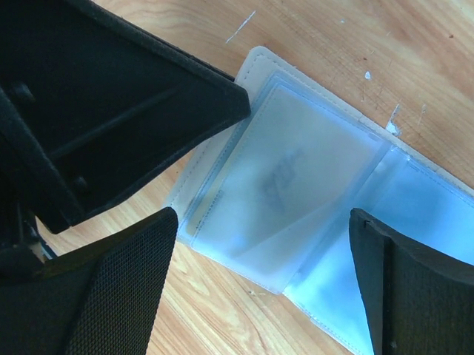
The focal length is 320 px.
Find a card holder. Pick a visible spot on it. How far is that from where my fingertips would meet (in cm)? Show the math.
Where the fingertips would meet: pixel (262, 217), depth: about 14.9 cm
Card holder: pixel (307, 163), depth: about 15.7 cm
Ahead = object depth - fingertip depth = 15.7 - 14.9 = 0.8 cm
Right of the fingertips: about 2.2 cm
Down from the fingertips: about -2.6 cm
Distance = sqrt(ahead^2 + right^2 + down^2) = sqrt(0.8^2 + 2.2^2 + (-2.6)^2) = 3.5 cm
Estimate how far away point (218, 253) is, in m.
0.179
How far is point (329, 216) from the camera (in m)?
0.158
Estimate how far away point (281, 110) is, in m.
0.153
